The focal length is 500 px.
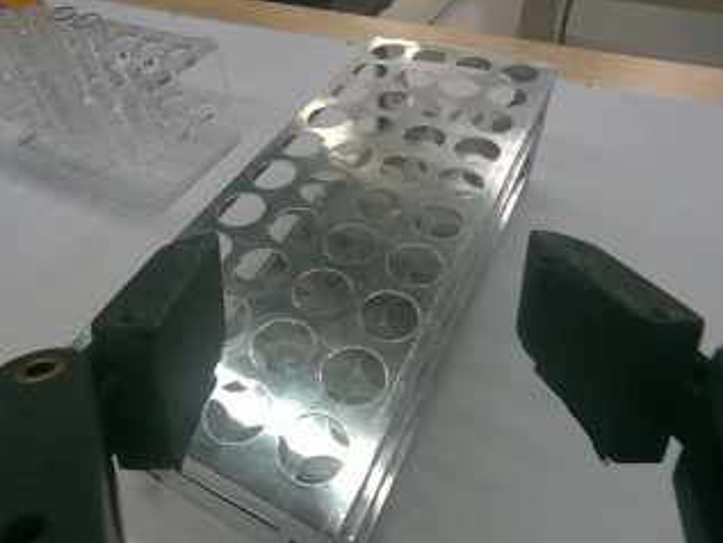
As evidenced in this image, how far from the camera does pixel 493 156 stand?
0.677ft

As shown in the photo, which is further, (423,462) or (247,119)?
(247,119)

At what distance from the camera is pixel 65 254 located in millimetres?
280

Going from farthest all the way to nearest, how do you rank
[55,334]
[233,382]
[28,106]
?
[28,106]
[55,334]
[233,382]

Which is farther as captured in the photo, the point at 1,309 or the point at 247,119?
the point at 247,119

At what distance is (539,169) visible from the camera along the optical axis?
318mm

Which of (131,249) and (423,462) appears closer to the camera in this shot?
(423,462)

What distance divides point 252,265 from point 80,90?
182 mm

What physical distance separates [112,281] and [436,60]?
0.211 m

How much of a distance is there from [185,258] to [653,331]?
7.5cm

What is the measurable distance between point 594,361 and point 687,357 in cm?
1.3

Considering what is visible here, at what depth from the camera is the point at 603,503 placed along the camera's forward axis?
0.623ft

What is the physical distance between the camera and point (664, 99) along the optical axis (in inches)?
14.33

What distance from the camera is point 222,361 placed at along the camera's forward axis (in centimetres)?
14.7

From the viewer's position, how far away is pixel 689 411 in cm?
7.2

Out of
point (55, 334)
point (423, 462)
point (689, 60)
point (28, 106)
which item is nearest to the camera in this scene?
point (423, 462)

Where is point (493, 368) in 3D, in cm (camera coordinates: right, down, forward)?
(5.9, 4.4, 22.8)

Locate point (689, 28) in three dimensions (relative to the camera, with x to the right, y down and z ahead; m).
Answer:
(1.251, -0.929, 1.945)

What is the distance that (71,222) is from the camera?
299 mm

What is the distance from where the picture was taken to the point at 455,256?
0.566ft

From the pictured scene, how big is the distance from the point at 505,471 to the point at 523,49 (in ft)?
1.325

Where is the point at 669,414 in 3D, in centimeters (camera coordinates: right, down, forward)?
(4.6, 2.1, 7.6)

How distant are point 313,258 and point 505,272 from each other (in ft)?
0.428
